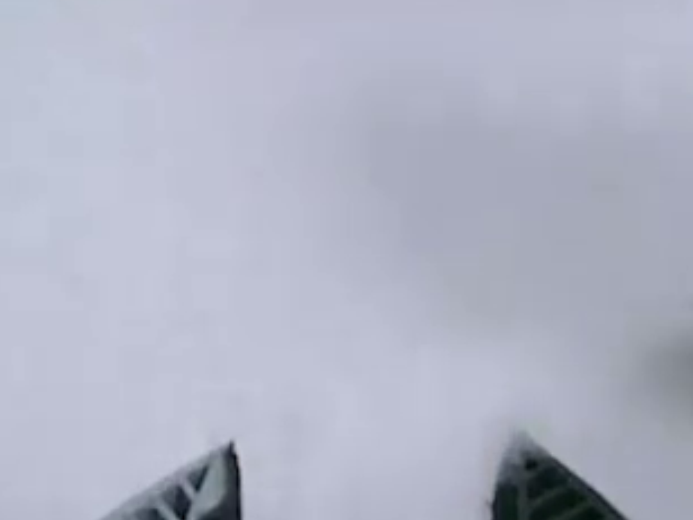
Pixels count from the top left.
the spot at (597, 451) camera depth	10.1 in
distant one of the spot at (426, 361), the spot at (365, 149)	the spot at (365, 149)
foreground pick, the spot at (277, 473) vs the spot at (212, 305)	the spot at (277, 473)
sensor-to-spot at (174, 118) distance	15.1 in
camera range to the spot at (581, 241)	12.0 in
